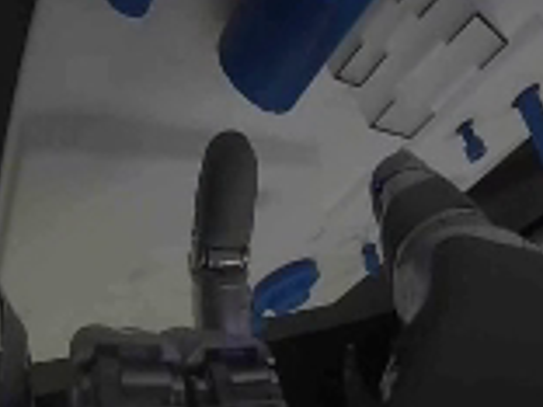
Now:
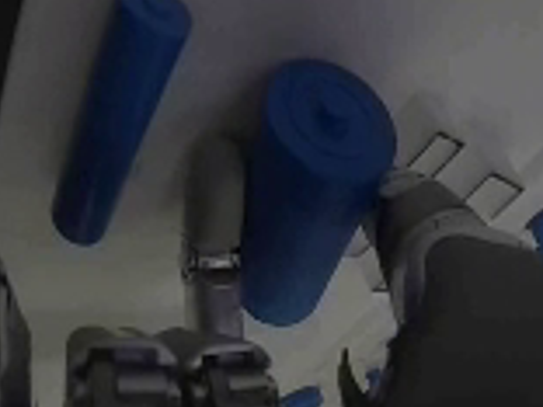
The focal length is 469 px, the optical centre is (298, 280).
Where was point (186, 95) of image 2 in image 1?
out of view
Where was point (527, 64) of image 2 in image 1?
out of view
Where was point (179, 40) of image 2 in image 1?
out of view
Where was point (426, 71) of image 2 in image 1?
out of view
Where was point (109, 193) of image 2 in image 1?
out of view
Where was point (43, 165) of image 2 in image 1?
out of view
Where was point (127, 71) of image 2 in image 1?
out of view
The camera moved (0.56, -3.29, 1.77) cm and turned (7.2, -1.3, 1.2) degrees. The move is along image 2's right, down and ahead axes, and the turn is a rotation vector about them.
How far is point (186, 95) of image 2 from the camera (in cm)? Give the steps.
Same point in image 1: out of view, so can't triangulate
Estimated depth ~ 10.2 cm
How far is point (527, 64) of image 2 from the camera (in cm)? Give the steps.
Same point in image 1: out of view, so can't triangulate
Estimated depth ~ 15.1 cm
